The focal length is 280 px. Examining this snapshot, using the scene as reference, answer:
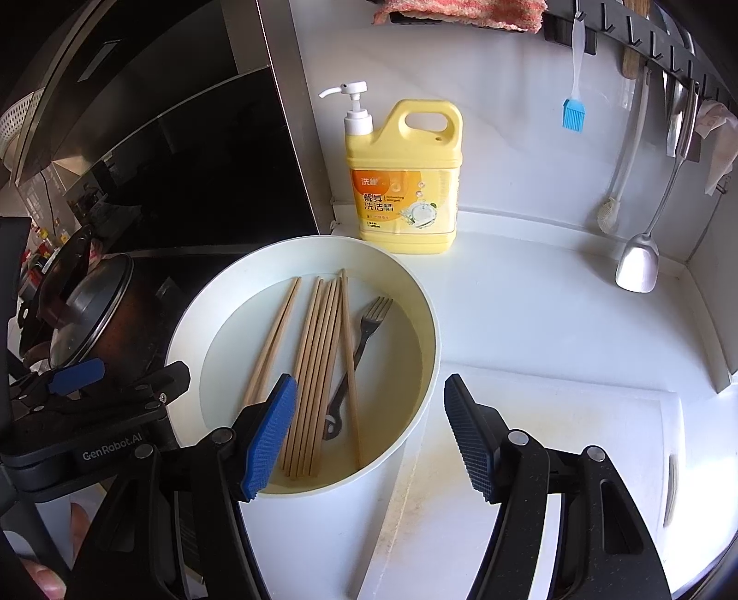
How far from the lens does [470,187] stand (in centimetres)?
37.9

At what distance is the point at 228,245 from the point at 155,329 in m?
0.24

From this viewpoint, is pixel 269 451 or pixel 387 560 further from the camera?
pixel 387 560

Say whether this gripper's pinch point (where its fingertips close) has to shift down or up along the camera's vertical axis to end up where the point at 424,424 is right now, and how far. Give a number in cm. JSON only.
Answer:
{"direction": "down", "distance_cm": 6.8}

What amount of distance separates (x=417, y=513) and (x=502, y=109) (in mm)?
465

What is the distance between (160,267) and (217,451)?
2.079 ft

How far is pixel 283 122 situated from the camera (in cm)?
27.3

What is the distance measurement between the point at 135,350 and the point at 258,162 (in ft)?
0.94

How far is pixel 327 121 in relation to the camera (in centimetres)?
34.0

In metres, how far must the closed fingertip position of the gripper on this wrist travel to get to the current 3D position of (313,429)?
0.15

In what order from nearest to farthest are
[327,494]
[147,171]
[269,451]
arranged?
[269,451] < [327,494] < [147,171]

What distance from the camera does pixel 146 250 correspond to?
1.801 feet

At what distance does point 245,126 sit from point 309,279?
0.23 meters

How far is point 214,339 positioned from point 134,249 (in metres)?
0.54

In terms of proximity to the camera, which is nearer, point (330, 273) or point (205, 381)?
point (205, 381)

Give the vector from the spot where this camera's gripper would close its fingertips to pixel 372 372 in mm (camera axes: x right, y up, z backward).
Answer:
(2, -21, -152)

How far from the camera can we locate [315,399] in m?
0.27

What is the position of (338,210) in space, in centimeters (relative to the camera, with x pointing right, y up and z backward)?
(-5.3, 17.7, -45.8)

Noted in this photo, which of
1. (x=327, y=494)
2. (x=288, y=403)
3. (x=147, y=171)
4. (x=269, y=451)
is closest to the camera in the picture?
(x=269, y=451)

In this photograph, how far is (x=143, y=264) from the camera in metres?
0.53

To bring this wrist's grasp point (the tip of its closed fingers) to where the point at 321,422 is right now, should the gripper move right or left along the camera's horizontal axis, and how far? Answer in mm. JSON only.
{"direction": "left", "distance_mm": 47}

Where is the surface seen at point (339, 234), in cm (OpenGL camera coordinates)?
(-5.2, 13.6, -46.1)

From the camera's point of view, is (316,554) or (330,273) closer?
(316,554)

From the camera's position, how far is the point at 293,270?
0.36m

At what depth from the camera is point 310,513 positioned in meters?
0.22

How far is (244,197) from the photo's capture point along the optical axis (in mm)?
380

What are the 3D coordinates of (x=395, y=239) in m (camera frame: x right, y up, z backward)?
(0.034, 0.104, -0.381)
